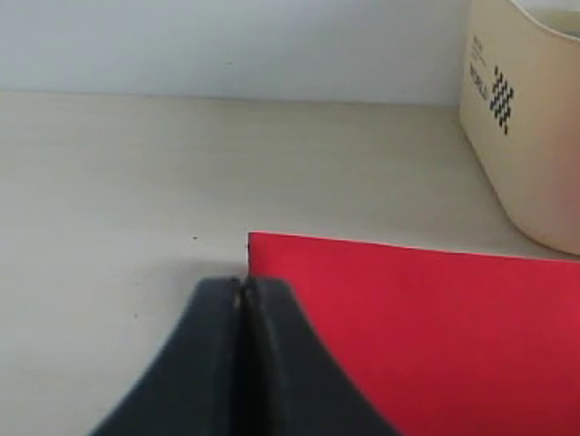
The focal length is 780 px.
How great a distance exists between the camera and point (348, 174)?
58.4cm

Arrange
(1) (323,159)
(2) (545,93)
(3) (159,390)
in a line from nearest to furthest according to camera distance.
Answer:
1. (3) (159,390)
2. (2) (545,93)
3. (1) (323,159)

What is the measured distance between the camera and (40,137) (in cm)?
60.9

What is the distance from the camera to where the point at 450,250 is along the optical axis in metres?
0.505

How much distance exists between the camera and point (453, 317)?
0.433m

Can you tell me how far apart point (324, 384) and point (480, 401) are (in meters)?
0.279

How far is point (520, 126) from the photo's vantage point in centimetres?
51.8

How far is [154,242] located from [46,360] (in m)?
0.112

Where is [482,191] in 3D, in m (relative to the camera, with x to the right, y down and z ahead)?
(0.138, -0.020, 0.578)

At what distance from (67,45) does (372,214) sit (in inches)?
12.30

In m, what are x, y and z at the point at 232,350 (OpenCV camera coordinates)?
(-0.007, 0.016, 0.096)

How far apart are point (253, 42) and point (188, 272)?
0.273 meters

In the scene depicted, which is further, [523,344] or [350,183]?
[350,183]

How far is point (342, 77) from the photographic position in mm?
681

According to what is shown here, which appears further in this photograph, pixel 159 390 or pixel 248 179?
pixel 248 179

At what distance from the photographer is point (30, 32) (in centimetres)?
65.3

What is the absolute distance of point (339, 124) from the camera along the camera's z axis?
25.90 inches

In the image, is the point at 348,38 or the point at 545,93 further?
the point at 348,38

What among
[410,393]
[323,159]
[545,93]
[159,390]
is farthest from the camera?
[323,159]

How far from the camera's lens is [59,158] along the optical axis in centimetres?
58.2

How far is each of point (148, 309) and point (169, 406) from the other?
367mm

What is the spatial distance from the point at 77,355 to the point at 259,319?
0.332 meters

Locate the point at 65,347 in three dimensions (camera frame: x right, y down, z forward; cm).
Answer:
(-11.7, 6.7, 41.5)
